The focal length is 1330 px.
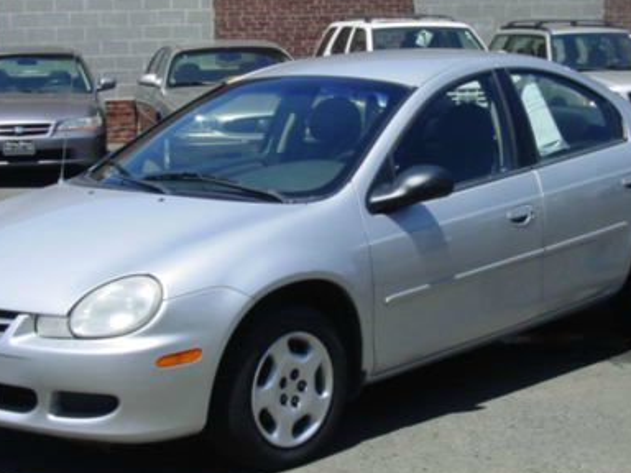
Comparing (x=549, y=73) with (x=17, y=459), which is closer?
(x=17, y=459)

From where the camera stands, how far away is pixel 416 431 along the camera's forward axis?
18.9 feet

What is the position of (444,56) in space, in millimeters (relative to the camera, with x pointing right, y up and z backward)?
(631, 880, -6499)

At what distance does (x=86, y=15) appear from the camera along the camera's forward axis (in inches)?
792

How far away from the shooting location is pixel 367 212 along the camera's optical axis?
5.50 m

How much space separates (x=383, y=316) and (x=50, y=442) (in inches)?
58.1

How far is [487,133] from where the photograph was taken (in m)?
6.21

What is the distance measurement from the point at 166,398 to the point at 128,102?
16156mm

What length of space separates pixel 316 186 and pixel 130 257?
0.92 m

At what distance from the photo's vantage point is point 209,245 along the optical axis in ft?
16.6

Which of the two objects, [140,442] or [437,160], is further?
[437,160]

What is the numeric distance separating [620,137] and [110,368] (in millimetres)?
3380

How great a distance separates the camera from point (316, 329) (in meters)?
5.26

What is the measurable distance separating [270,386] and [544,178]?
1938mm

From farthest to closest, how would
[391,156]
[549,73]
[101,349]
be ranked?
[549,73], [391,156], [101,349]

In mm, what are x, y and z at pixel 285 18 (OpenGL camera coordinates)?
(-480, 3439, -20962)

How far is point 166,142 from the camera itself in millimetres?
6384

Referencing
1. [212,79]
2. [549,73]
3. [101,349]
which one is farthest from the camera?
[212,79]

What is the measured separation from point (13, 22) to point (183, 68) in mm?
5922

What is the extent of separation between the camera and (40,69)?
1542 cm

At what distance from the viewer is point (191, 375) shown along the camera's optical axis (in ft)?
15.9

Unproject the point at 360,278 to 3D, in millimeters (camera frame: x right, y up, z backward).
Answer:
(182, -168, -5388)
